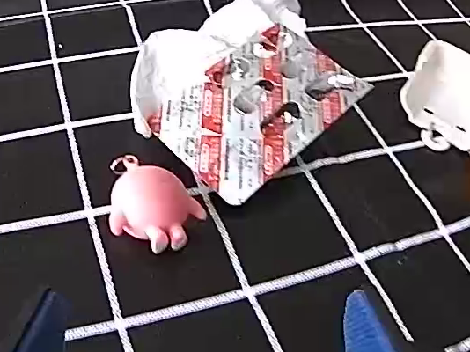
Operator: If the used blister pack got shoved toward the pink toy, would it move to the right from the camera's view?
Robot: no
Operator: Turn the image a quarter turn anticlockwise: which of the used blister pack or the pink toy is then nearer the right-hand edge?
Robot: the pink toy
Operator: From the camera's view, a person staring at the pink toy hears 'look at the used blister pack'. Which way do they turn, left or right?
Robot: right
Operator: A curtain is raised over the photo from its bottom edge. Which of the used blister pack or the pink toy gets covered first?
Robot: the pink toy
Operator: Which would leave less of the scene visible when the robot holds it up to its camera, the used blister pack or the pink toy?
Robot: the used blister pack
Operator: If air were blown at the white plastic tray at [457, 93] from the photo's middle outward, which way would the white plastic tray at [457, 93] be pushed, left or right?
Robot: right
